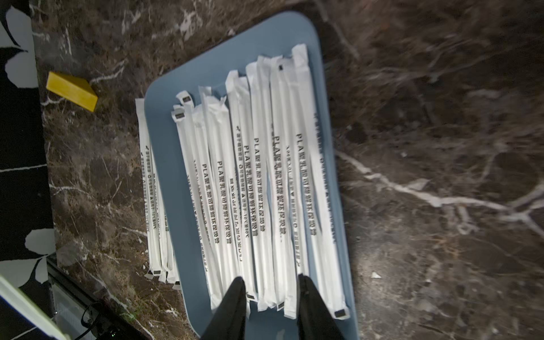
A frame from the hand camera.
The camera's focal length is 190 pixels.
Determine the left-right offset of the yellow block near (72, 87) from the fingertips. 0.307 m to the left
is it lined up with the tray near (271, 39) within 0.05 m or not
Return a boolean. false
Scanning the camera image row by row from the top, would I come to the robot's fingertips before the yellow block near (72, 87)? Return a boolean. false
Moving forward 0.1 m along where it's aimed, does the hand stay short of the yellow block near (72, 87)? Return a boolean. true
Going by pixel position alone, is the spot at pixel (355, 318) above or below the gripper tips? below
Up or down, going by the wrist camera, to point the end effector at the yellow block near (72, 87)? up
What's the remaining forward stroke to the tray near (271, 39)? 0.126 m
